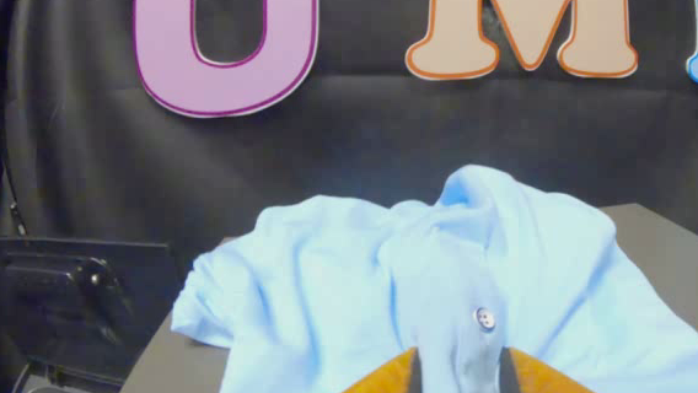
### Compare the depth of pixel x=268, y=30 and pixel x=192, y=200. Which is farther?
Pixel x=192, y=200

### Report the depth value at pixel x=648, y=7. No need to be exact. Write numbers in words.
Thirty-nine centimetres

### I need the actual distance from pixel x=268, y=30 to pixel x=282, y=160, not the on-screen one. No need to be exact. Write numbers in words.
Nineteen centimetres

### If I drew a straight line from pixel x=192, y=200 to pixel x=412, y=106, how long would it be? No need to be exact. Write numbers in words.
Thirty-three centimetres

